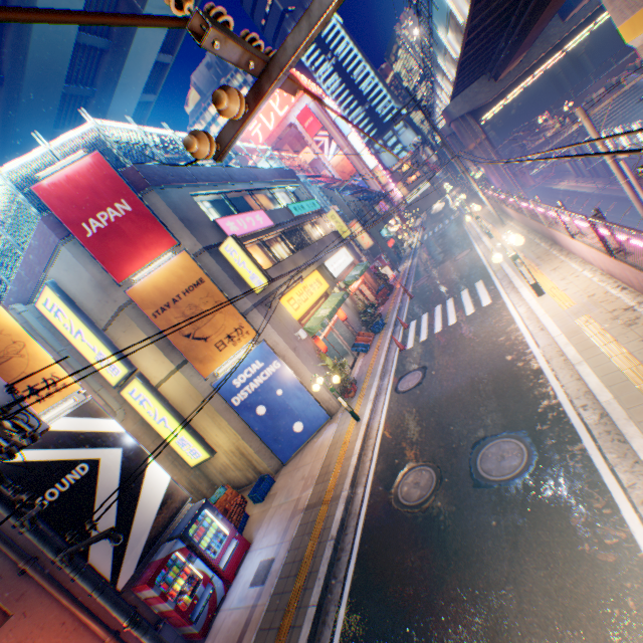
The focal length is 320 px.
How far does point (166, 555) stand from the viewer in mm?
8250

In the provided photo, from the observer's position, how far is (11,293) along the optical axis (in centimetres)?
1364

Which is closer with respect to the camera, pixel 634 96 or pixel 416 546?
pixel 416 546

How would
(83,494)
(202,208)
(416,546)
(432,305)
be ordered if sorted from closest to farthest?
(416,546)
(83,494)
(202,208)
(432,305)

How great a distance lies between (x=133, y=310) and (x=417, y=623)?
39.9ft

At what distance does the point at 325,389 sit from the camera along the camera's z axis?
1388cm

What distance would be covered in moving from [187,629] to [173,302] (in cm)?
968

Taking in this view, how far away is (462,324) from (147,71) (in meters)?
26.3

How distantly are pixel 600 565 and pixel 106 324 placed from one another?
49.0ft

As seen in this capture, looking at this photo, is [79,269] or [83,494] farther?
[79,269]

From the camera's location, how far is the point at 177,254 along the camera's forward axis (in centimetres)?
1241

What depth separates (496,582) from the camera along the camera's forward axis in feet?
16.2

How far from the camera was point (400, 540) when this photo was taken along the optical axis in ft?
22.1

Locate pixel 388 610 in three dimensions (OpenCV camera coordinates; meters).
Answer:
(1.19, 5.13, 5.71)

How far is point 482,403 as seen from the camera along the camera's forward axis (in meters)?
8.43

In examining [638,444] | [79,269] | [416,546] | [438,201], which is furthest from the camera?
[438,201]

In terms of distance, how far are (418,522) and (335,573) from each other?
2240 millimetres

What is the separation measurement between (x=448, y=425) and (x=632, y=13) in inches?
339

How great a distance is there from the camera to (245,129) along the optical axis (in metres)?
1.90

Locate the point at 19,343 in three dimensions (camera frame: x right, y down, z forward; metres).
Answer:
(-8.37, 0.60, 8.91)

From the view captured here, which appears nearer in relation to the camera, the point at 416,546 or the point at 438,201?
the point at 416,546

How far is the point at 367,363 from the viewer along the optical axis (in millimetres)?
16375

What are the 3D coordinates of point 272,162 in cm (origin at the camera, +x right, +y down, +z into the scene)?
(-619, -2023, 4084)
